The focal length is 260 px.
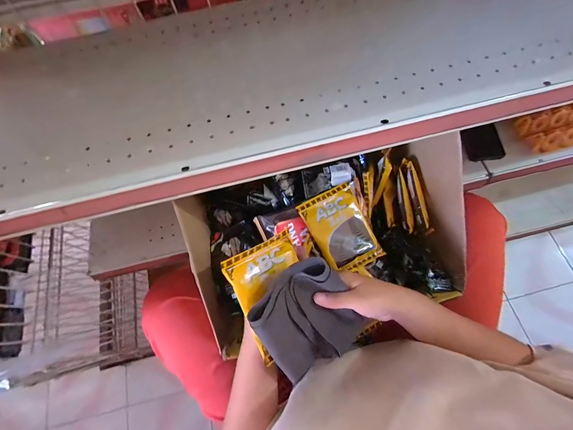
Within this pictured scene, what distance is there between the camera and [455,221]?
0.407m

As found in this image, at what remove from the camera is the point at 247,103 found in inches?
13.25

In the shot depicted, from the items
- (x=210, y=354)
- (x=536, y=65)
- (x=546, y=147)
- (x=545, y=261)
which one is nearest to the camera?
(x=536, y=65)

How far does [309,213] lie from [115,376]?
3.974 ft

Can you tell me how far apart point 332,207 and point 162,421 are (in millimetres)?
1080

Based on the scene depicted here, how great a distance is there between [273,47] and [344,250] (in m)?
0.319

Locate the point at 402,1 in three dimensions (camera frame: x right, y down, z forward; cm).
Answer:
(17.5, -32.1, 39.8)

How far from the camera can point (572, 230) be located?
1.055 meters

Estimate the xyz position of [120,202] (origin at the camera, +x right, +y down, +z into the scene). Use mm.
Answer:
(-195, -14, 312)

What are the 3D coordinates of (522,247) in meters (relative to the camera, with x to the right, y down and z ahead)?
(0.975, 0.132, 1.097)

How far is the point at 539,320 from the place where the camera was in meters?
0.948

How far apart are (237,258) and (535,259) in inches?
52.91

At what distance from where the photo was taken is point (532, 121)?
1.935ft

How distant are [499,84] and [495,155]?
341 millimetres

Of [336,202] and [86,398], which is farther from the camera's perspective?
[86,398]

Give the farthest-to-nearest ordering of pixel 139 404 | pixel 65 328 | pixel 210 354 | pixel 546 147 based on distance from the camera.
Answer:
1. pixel 139 404
2. pixel 65 328
3. pixel 546 147
4. pixel 210 354

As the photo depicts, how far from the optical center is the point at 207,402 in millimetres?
428

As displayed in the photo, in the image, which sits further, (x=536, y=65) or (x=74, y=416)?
(x=74, y=416)

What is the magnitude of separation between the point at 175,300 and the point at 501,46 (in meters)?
0.602

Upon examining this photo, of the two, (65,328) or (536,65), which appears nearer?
(536,65)

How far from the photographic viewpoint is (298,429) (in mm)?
257

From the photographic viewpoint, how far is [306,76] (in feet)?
1.149

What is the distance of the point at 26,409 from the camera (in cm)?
99.5
